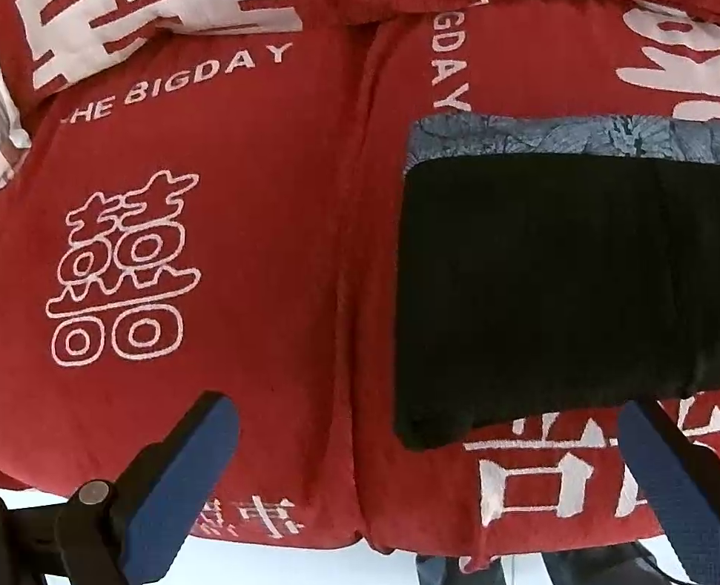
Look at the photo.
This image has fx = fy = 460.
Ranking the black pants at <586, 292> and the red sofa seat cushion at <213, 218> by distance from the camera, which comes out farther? red sofa seat cushion
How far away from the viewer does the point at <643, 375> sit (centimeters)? 23.4
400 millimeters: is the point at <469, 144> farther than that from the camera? no
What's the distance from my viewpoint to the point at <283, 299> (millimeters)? 377
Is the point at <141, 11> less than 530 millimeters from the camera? yes
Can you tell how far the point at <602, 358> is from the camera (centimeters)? 24.3
